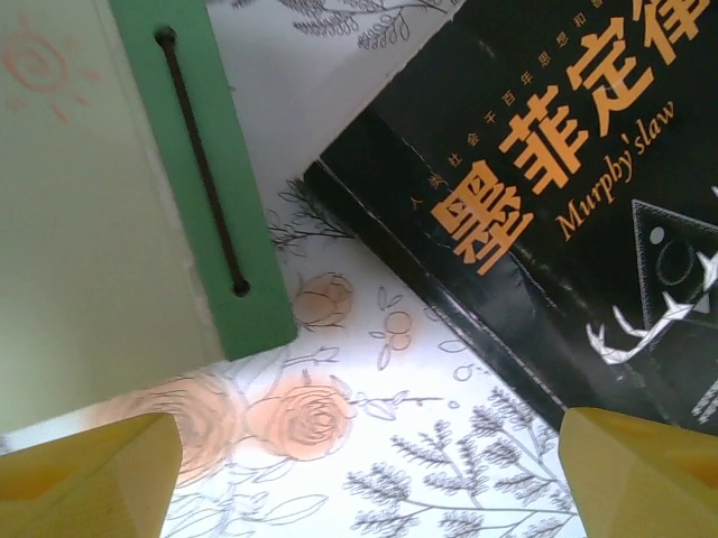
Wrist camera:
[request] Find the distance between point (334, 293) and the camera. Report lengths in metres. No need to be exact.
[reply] It's roughly 0.13 m from the lens.
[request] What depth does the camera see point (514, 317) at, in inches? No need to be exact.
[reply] The camera is 5 in from point (514, 317).
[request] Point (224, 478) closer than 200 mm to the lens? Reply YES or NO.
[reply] YES.
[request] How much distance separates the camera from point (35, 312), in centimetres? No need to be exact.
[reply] 10 cm, roughly.
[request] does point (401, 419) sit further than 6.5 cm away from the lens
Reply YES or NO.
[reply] YES.
